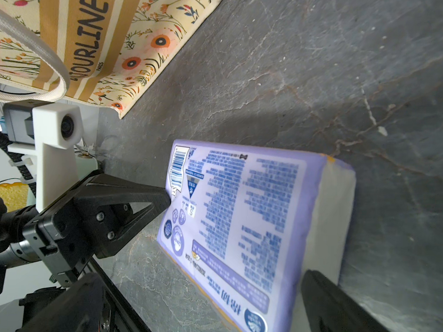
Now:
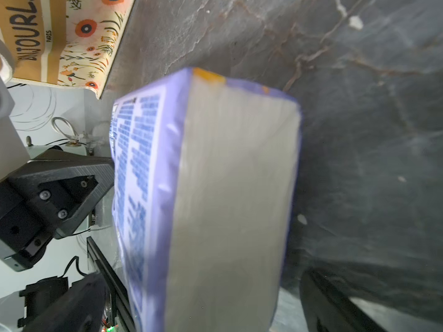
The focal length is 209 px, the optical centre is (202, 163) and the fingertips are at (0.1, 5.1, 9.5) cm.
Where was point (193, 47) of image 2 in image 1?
[241, 106]
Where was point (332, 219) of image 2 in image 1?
[360, 260]
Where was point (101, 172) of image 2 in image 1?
[156, 200]
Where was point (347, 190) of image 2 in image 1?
[372, 241]
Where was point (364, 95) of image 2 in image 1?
[386, 179]
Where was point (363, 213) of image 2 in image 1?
[383, 259]
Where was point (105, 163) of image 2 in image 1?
[160, 193]
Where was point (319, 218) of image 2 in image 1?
[350, 259]
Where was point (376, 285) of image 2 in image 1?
[392, 311]
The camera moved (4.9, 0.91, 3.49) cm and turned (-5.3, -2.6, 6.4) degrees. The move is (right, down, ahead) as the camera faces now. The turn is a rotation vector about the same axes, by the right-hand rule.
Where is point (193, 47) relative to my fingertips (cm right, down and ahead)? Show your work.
In image 1: (241, 106)
Lens distortion: small
With the camera's turn undone = (241, 106) rotated by (5.3, 2.6, -6.4) degrees = (244, 79)
Disparity in x = 244 - 193 = 51 px
Pixels from centre = 244 - 202 = 42 px
Depth = (focal length · move right - pixels from centre · move ahead) / disparity = (209 · 4.9 - 42 · 3.49) / 51 = (1024.1 - 146.58) / 51 = 877.52 / 51 = 17.2 cm
Right of the camera ≈ -0.7 cm
Down from the camera ≈ -9.0 cm
From the fingertips = (right, down, depth) - fingertips = (-0.7, -9.0, 17.2) - (0.1, 5.1, 9.5) = (-0.8, -14.1, 7.7) cm
Would closing now pinch that exact spot? no
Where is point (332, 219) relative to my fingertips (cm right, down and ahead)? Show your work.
In image 1: (360, 260)
Lens distortion: small
With the camera's turn undone = (360, 260) rotated by (5.3, 2.6, -6.4) degrees = (379, 222)
Disparity in x = 379 - 332 = 47 px
Pixels from centre = 379 - 202 = 177 px
Depth = (focal length · move right - pixels from centre · move ahead) / disparity = (209 · 4.9 - 177 · 3.49) / 47 = (1024.1 - 617.73) / 47 = 406.37 / 47 = 8.6 cm
Right of the camera ≈ 5.4 cm
Down from the camera ≈ 2.1 cm
From the fingertips = (right, down, depth) - fingertips = (5.4, 2.1, 8.6) - (0.1, 5.1, 9.5) = (5.3, -3.0, -0.9) cm
Would closing now pinch that exact spot? no
